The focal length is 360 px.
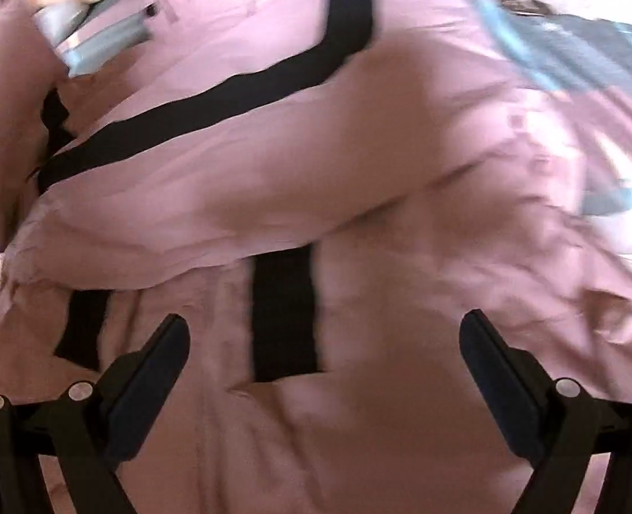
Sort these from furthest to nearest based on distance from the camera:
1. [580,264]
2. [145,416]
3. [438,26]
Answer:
[438,26], [580,264], [145,416]

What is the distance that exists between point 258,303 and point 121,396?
0.128 meters

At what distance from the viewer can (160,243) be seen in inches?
8.81

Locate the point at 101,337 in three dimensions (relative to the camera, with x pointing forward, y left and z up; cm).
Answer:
(21.0, 14.8, -5.9)

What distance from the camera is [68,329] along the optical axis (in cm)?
21.4

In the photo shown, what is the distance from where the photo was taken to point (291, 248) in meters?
0.205

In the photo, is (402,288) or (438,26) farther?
(438,26)

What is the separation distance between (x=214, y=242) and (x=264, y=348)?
2.93 inches

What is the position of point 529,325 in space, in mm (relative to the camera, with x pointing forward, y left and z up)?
(141, -98, -34)

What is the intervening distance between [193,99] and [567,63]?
30.9 centimetres

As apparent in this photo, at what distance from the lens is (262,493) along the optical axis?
0.152 metres

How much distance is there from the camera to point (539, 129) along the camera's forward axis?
0.174 metres

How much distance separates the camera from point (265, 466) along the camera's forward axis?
0.158 meters

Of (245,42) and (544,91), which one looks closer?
(544,91)

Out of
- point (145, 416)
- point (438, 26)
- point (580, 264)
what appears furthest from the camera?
point (438, 26)

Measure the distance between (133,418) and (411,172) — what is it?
0.183 m

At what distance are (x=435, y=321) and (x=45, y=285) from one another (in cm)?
28.4

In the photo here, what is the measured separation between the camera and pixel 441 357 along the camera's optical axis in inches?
5.95

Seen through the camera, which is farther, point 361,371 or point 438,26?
point 438,26

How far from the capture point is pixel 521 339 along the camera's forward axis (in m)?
0.138

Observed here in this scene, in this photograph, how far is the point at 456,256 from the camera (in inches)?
6.70

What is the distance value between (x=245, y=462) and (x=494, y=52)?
0.307 meters

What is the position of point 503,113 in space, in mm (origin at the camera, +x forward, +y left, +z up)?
(187, -118, 87)
